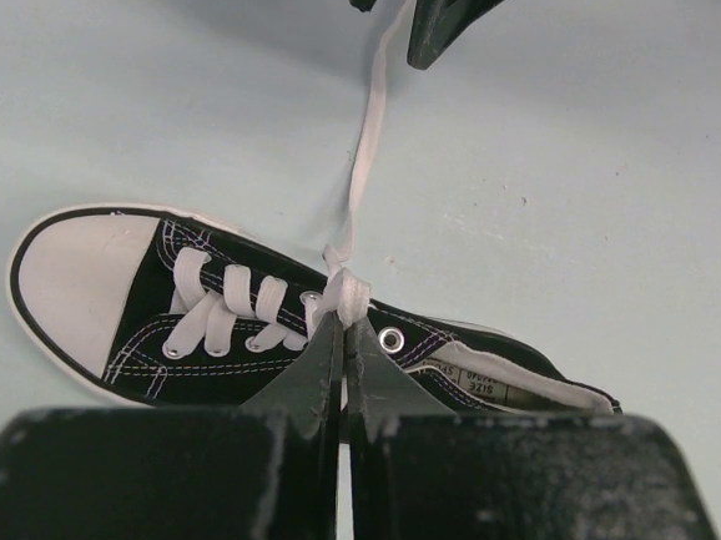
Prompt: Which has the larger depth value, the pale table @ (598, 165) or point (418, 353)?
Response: The pale table @ (598, 165).

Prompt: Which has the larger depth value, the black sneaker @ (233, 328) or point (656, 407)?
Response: Point (656, 407).

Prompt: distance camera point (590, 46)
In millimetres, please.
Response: 286 mm.

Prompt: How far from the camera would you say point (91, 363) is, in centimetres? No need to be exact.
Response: 20 cm.

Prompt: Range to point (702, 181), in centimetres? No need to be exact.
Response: 29 cm.

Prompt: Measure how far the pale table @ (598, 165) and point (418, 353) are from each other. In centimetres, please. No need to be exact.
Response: 17 cm.

